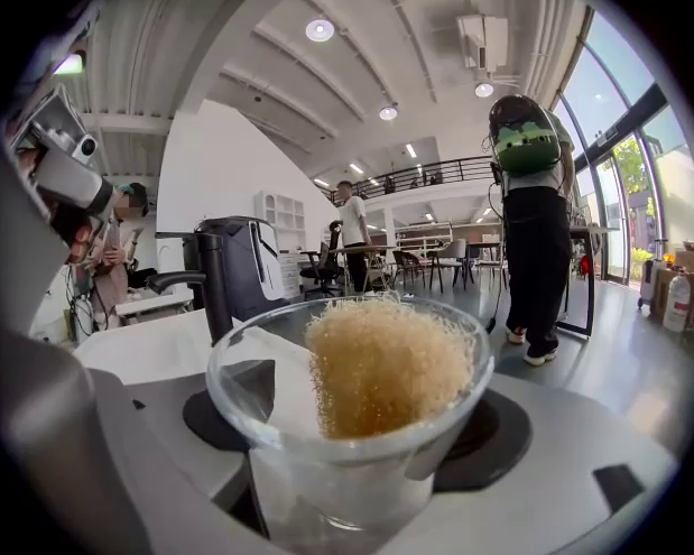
Operator: Let me know the depth of point x=303, y=273.
a) 2.43 m
b) 0.82 m
c) 1.41 m
d) 4.19 m
Robot: a
Operator: Tell me if point x=296, y=199 is farther away than point x=228, y=247.
a) No
b) Yes
Robot: b
Operator: Can you tell how far point x=276, y=192 is from the camera?
a) 5.43 m
b) 2.93 m
Robot: b
Operator: What is the distance between the camera and point x=479, y=287?
a) 4.61 m
b) 2.32 m
Robot: b
Operator: please estimate depth for point x=313, y=140
a) 2.79 m
b) 5.89 m
Robot: b
Operator: Depth to point x=275, y=182, please.
a) 1.96 m
b) 2.92 m
Robot: b
